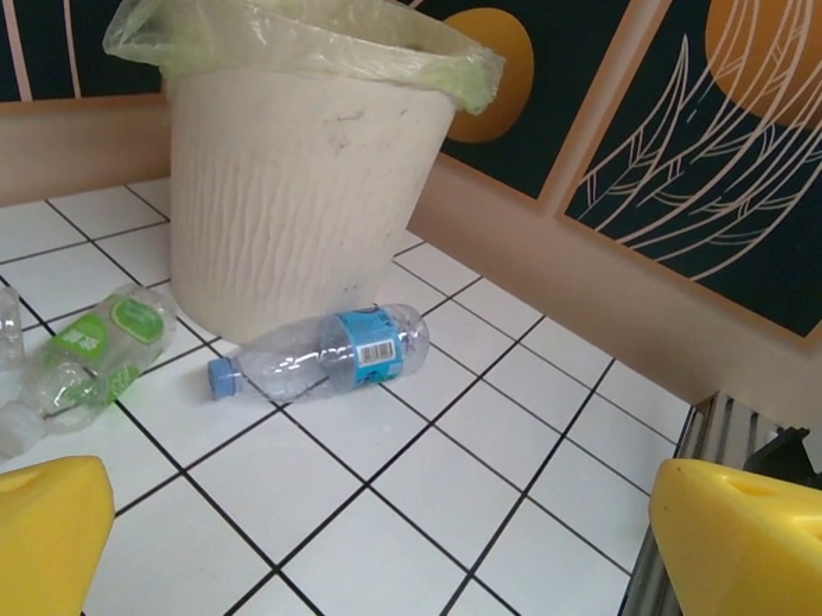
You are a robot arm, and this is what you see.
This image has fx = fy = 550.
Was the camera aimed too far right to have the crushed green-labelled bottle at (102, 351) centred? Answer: Yes.
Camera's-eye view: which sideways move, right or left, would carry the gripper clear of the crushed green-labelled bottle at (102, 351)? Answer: Right.
